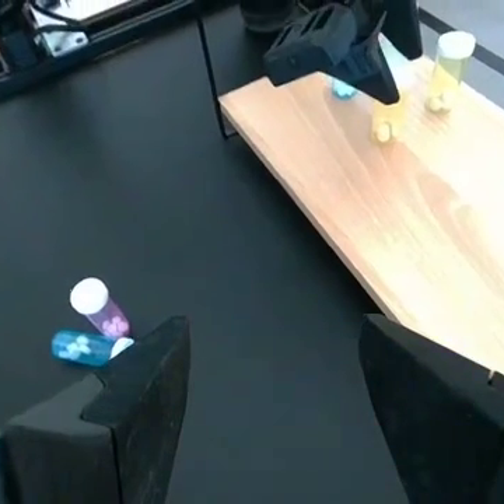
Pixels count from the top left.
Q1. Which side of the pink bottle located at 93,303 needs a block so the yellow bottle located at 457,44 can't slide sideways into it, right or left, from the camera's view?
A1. Right.

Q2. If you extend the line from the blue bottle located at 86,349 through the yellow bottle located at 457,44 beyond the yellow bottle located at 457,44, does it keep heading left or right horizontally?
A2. Right.

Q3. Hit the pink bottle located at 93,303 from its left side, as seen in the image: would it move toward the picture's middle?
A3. Yes.

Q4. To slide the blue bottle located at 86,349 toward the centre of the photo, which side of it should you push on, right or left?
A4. Left.

